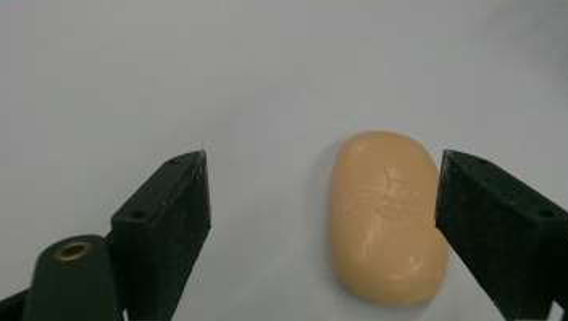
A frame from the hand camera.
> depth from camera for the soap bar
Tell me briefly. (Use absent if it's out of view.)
About 16.4 cm from the camera.
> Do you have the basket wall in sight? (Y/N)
N
